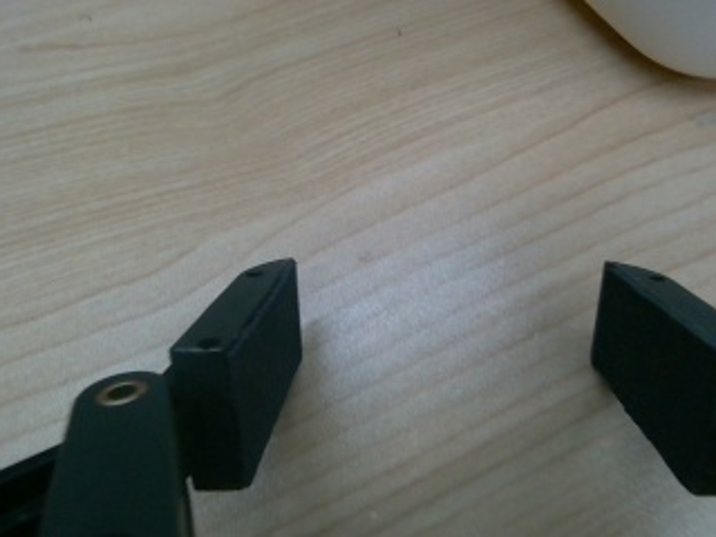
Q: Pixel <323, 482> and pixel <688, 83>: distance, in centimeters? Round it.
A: Just about 15 centimeters.
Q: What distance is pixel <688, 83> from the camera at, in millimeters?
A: Somewhere near 138 millimeters.
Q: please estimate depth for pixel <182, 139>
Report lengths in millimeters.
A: Pixel <182, 139> sits about 139 millimeters away.
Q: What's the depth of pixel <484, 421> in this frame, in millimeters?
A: The camera is 97 millimeters from pixel <484, 421>.
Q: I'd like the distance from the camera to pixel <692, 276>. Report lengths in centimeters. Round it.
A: 11 centimeters or so.
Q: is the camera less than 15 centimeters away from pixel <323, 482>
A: yes
